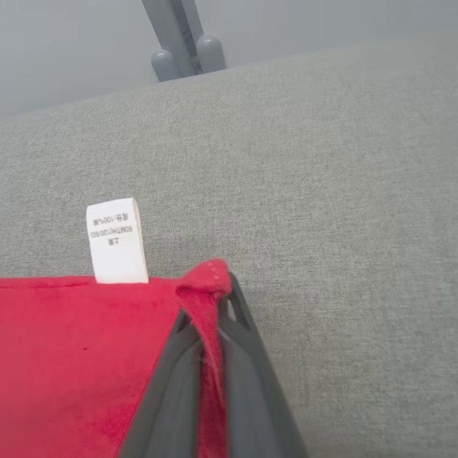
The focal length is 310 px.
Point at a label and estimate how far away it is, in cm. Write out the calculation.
Location: (117, 240)
Edge pixels: (110, 200), (121, 282)
Size in pixels = √((121 - 110)² + (282 - 200)²) = 83 px
Physical size ≈ 3.2 cm
Depth = focal length × physical size / size in pixels = 310 × 3.2 / 83 = 12.0 cm
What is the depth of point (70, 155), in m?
0.241
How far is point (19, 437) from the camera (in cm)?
13.7
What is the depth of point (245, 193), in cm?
18.1
